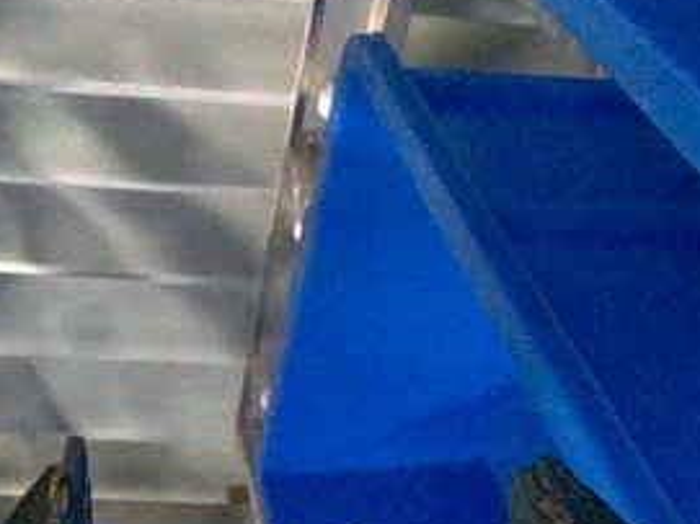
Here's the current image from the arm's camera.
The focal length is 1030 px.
Depth-wise, of point column 184, row 76 and point column 541, row 339, the nearer is point column 541, row 339.
In camera coordinates, point column 442, row 145 has a depth of 41.7 cm.
The z-distance from the camera to point column 554, row 499 is 9.0 cm.
